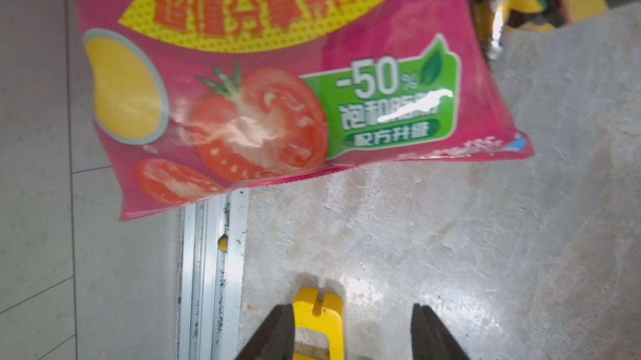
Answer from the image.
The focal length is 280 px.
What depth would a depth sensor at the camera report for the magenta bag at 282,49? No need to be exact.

100 millimetres

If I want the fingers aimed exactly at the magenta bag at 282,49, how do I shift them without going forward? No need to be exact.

Left by 25 millimetres, up by 75 millimetres

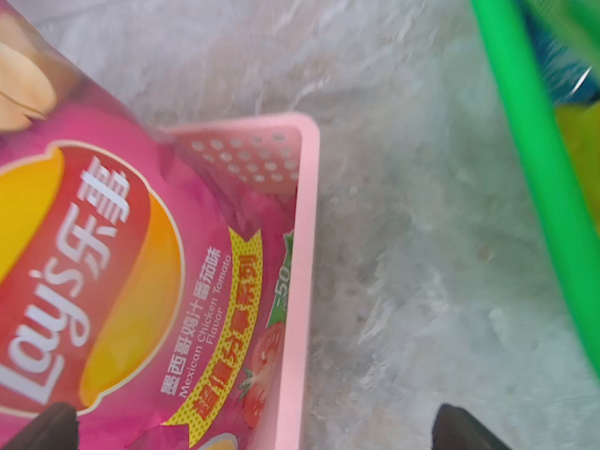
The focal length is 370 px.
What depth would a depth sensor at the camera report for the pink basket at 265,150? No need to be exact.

236 millimetres

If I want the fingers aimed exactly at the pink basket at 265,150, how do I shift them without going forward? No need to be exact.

Right by 4 millimetres, up by 11 millimetres

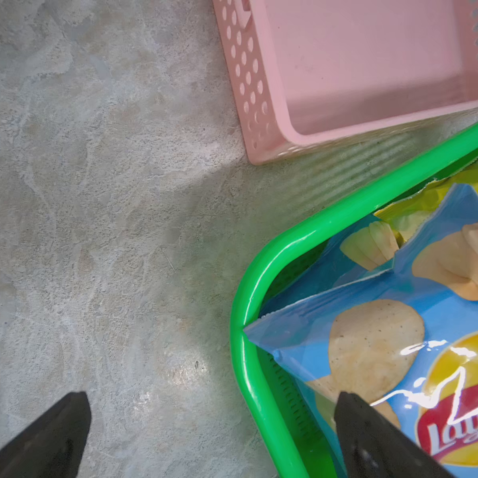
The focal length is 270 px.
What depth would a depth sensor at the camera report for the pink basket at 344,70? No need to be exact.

280 millimetres

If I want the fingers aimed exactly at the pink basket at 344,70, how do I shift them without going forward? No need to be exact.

Right by 136 millimetres, up by 116 millimetres

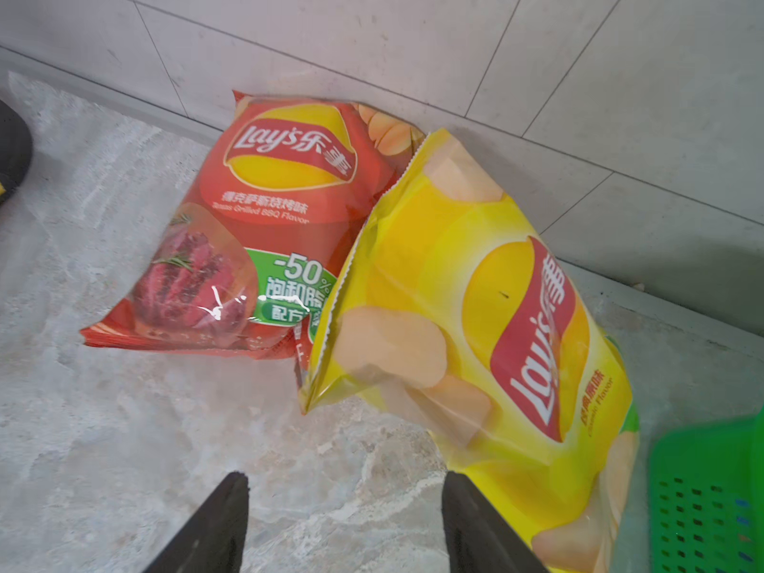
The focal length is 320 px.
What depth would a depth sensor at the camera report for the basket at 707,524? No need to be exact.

170 millimetres

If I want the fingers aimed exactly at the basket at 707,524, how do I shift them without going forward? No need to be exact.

Right by 192 millimetres, down by 87 millimetres

